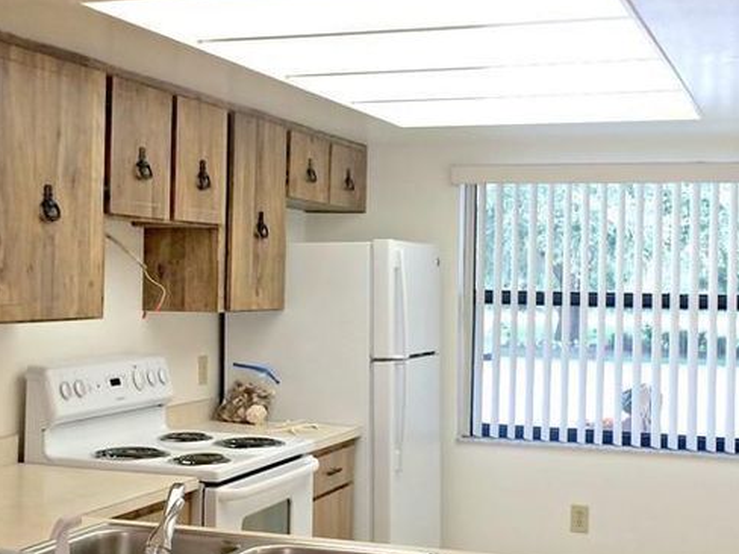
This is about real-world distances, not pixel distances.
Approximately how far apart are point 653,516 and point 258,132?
7.62 feet

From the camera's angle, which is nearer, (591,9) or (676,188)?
(591,9)

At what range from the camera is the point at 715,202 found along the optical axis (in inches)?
190

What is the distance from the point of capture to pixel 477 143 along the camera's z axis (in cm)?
511

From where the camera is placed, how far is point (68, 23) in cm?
270

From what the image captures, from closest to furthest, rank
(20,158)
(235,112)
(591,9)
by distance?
(591,9) → (20,158) → (235,112)

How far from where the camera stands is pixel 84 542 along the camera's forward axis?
2.58m

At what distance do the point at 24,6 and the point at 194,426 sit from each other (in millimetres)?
2234

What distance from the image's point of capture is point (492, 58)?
2737 mm

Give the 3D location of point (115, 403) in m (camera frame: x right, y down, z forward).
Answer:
(-0.83, 0.41, 3.77)

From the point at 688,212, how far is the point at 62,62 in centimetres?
283

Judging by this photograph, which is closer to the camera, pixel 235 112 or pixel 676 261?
pixel 235 112

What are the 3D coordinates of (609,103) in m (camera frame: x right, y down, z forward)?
(0.72, -0.52, 3.48)

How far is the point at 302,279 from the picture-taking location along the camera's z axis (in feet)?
15.1

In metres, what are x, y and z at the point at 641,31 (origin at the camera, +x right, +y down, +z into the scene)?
(0.59, -0.53, 2.49)

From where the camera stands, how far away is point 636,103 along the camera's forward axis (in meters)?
3.50

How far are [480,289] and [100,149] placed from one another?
7.63 feet

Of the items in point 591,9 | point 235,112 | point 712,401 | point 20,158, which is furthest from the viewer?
point 712,401

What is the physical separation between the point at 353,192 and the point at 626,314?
51.1 inches

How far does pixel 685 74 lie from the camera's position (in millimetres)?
3090

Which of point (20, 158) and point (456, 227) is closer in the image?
point (20, 158)

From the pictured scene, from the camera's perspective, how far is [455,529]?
16.9 feet

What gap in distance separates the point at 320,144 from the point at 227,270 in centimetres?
93
